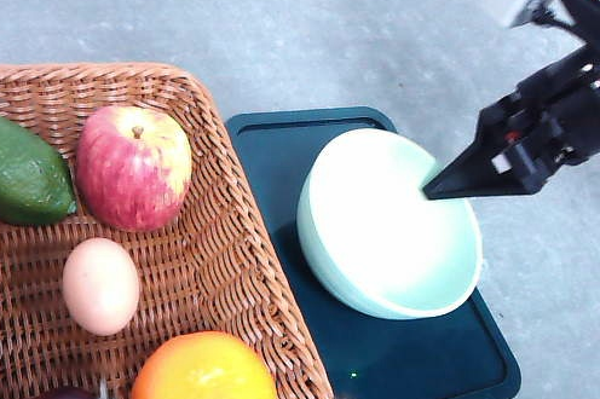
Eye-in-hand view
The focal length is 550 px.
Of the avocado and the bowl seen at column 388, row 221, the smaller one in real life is the avocado.
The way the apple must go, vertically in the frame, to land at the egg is down.
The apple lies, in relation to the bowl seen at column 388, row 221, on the left side of it in the image.
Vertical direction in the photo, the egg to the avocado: up.
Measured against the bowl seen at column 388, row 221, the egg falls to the left in the image.
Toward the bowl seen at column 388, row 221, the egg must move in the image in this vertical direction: up.
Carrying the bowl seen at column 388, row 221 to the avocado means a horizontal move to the left in the frame.
